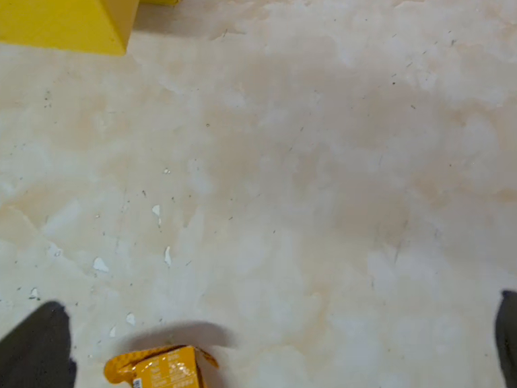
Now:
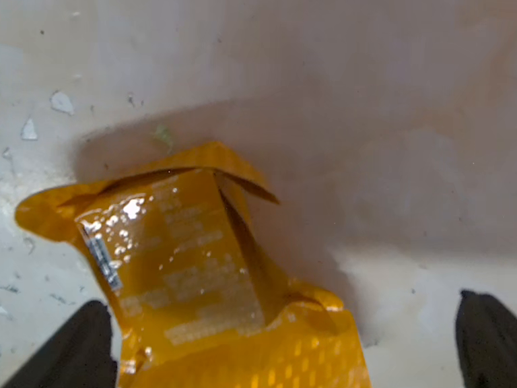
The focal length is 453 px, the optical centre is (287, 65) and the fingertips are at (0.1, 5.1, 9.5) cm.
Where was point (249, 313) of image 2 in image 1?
out of view
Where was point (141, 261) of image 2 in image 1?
out of view
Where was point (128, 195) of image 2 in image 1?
[155, 357]
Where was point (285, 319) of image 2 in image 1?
out of view
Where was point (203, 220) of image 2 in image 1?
[186, 373]
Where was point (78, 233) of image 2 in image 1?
[130, 377]
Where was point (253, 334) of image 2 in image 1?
out of view
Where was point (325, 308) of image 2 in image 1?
out of view
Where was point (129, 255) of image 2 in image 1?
out of view
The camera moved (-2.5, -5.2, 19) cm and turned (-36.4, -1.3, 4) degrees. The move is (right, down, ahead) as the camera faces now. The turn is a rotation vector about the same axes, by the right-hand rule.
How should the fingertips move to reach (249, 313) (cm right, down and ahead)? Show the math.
In image 1: out of view, so can't triangulate
Depth by eye ≈ 11.1 cm
Right of the camera ≈ -0.9 cm
Down from the camera ≈ 5.7 cm
Offset = (right, down, depth) − fingertips = (-0.9, 5.7, 11.1) − (0.1, 5.1, 9.5) = (-1.0, 0.6, 1.6) cm
Would closing now pinch that exact spot? maybe
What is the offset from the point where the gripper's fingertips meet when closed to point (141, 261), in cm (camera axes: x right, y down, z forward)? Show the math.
In image 1: out of view, so can't triangulate
Depth by eye ≈ 10.8 cm
Right of the camera ≈ -3.5 cm
Down from the camera ≈ 4.4 cm
Offset = (right, down, depth) − fingertips = (-3.5, 4.4, 10.8) − (0.1, 5.1, 9.5) = (-3.6, -0.7, 1.3) cm
Would closing now pinch that exact spot? maybe
